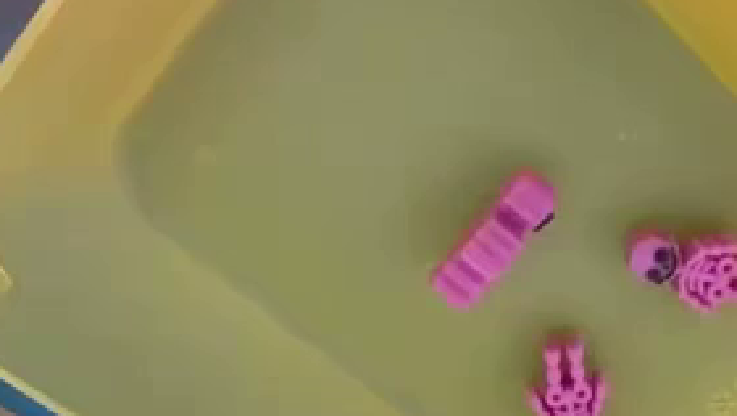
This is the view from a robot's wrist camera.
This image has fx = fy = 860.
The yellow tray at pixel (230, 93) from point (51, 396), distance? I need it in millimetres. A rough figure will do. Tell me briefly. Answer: approx 78 mm
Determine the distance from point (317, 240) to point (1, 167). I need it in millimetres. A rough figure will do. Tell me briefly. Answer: Somewhere around 72 mm.
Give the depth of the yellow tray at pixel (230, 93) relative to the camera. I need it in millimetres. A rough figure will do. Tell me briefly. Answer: 198 mm from the camera.
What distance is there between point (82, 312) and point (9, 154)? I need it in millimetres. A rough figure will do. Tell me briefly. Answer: Straight line: 33 mm.
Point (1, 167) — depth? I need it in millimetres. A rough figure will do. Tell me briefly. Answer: Approximately 158 mm.
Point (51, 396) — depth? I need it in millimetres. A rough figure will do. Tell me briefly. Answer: 151 mm from the camera.
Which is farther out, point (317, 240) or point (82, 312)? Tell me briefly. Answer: Point (317, 240), by depth.
